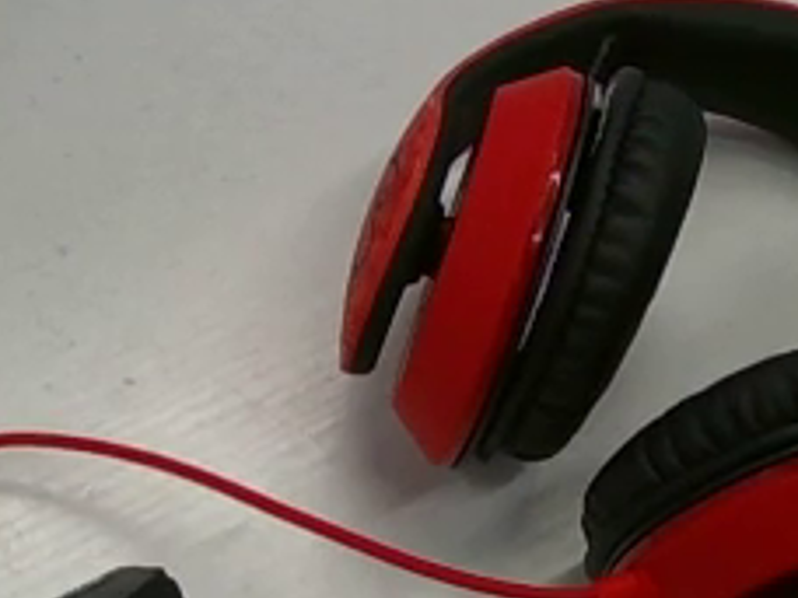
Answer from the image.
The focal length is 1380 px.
<question>A vertical line starts at the photo's centre and slides sideways. To cross the black ear cup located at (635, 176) before reaching a side edge, which way should it slide, right or left?</question>
<answer>right</answer>
<question>The black ear cup would fall on which page of a book spread, left or right, if the image is printed as-is?</question>
<answer>right</answer>
